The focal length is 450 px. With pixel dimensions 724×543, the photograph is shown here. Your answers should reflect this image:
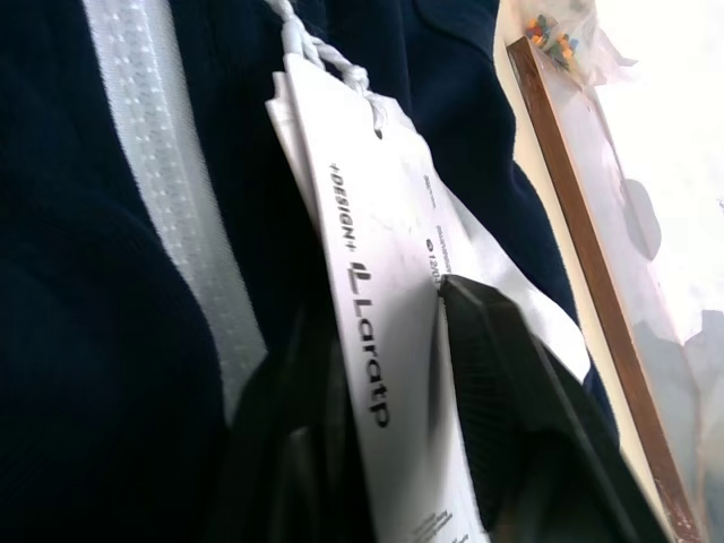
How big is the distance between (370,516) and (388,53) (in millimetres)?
130

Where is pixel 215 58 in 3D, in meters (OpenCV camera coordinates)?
(-0.029, -0.044, 0.091)

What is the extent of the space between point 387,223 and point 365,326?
26 mm

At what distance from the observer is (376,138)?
98mm

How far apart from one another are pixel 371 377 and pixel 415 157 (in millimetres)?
68

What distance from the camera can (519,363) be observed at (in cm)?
6.4

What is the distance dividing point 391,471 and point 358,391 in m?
0.01

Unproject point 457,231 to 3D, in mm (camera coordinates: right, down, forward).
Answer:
(29, -11, 128)

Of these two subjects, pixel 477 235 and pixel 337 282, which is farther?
pixel 477 235

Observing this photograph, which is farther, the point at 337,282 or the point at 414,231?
the point at 414,231

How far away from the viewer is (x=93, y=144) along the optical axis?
0.07m

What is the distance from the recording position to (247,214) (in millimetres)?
88

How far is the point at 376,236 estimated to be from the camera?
81mm

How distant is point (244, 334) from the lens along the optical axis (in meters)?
0.08

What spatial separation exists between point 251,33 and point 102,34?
0.03 metres

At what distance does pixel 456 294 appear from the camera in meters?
0.09

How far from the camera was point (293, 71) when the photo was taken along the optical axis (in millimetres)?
76

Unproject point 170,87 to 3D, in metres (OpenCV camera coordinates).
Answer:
(-0.035, -0.035, 0.084)

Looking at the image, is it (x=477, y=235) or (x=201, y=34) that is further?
(x=477, y=235)

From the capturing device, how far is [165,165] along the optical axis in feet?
0.26

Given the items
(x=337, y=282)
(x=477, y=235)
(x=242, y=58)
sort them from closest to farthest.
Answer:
1. (x=337, y=282)
2. (x=242, y=58)
3. (x=477, y=235)

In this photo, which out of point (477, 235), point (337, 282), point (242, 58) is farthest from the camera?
point (477, 235)

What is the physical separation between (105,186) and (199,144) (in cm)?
2.0
